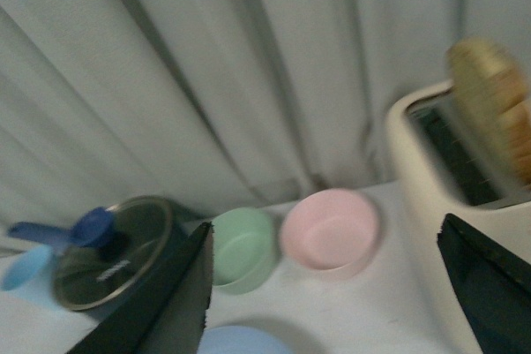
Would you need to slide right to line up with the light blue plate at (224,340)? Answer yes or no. no
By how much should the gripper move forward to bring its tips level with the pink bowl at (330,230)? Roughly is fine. Approx. 26 cm.
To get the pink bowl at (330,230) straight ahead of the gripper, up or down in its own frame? Go down.
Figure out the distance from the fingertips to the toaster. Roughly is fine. Something like 20 cm.
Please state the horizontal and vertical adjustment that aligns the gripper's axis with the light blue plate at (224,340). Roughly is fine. You'd move 7 cm left and 29 cm down.
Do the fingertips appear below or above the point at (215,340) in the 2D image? The fingertips appear above the point at (215,340) in the 2D image.
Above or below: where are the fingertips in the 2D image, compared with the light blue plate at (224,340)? In the 2D image, the fingertips are above the light blue plate at (224,340).
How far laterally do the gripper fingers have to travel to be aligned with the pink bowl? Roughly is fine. About 5 cm right.
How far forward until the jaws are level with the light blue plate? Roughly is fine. Roughly 14 cm.
